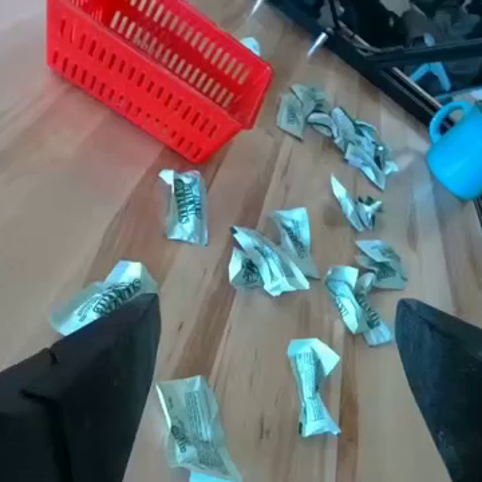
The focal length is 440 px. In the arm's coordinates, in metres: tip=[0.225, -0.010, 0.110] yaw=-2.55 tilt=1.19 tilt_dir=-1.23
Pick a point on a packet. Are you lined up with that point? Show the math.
Packet: at (186, 188)
Going straight down, the gripper lands at: (118, 461)
Error right in the image ≈ 0.004 m
Error up in the image ≈ 0.172 m
Image right, in the arm's axes = (cos(yaw), sin(yaw)) = (cos(-2.55), sin(-2.55)) = (-0.830, -0.558)
Image up, in the arm's axes = (-sin(yaw), cos(yaw)) = (0.558, -0.830)
Move = error right · image right + error up · image up = 0.004 · (-0.830, -0.558) + 0.172 · (0.558, -0.830) = (0.093, -0.145) m
Goal = tip + move = (0.225, -0.010) + (0.093, -0.145) = (0.318, -0.155) m
Length of the move = √(0.093² + (-0.145)²) = 0.172 m
Lined up (within 0.02 m)? 0.172 ≥ 0.02, so no
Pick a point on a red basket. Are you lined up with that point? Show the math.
Red basket: at (202, 74)
Going straight down, the gripper lands at: (118, 461)
Error right in the image ≈ -0.004 m
Error up in the image ≈ 0.306 m
Image right, in the arm's axes = (cos(yaw), sin(yaw)) = (cos(-2.55), sin(-2.55)) = (-0.830, -0.558)
Image up, in the arm's axes = (-sin(yaw), cos(yaw)) = (0.558, -0.830)
Move = error right · image right + error up · image up = -0.004 · (-0.830, -0.558) + 0.306 · (0.558, -0.830) = (0.174, -0.252) m
Goal = tip + move = (0.225, -0.010) + (0.174, -0.252) = (0.399, -0.262) m
Length of the move = √(0.174² + (-0.252)²) = 0.306 m
Lined up (within 0.02 m)? 0.306 ≥ 0.02, so no
